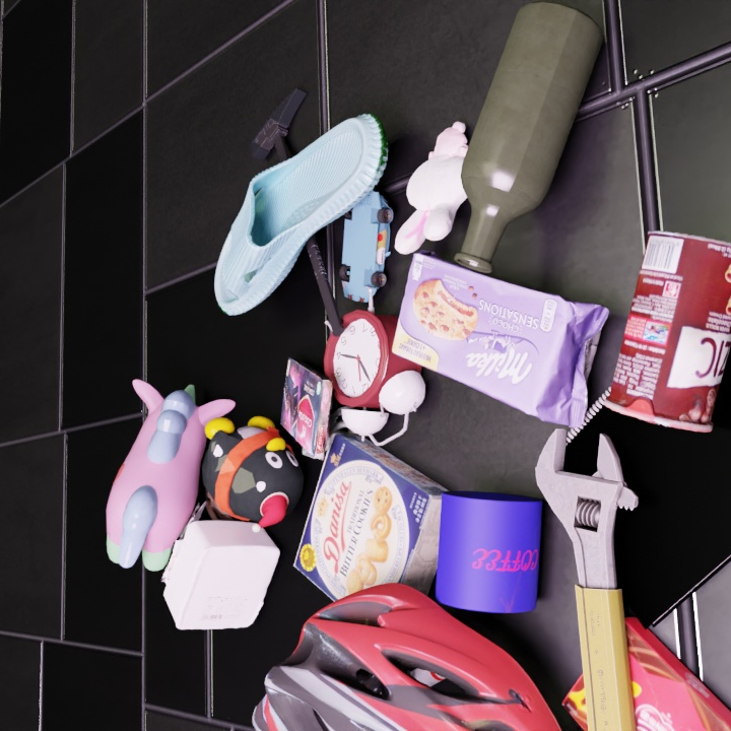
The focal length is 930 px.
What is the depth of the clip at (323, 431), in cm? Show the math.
Endpoints: (341, 408), (305, 456)
True size ≈ 6.0 cm
Size in the image = √((341 - 305)² + (456 - 408)²) = 60 px
Distance from the camera = focal length × true size / size in the image = 930 × 6.0 / 60 = 93.0 cm
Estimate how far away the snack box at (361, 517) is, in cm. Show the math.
Endpoints: (376, 446), (331, 599)
True size ≈ 14.8 cm
Size in the image = √((376 - 331)² + (599 - 446)²) = 159 px
Distance from the camera = focal length × true size / size in the image = 930 × 14.8 / 159 = 86.6 cm
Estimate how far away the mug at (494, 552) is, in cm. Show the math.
Endpoints: (489, 493), (490, 613)
True size ≈ 9.7 cm
Size in the image = √((490 - 489)² + (613 - 493)²) = 120 px
Distance from the camera = focal length × true size / size in the image = 930 × 9.7 / 120 = 75.2 cm
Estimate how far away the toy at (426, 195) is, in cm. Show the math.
Endpoints: (448, 127), (420, 248)
True size ≈ 11.2 cm
Size in the image = √((448 - 420)² + (248 - 127)²) = 124 px
Distance from the camera = focal length × true size / size in the image = 930 × 11.2 / 124 = 84.0 cm
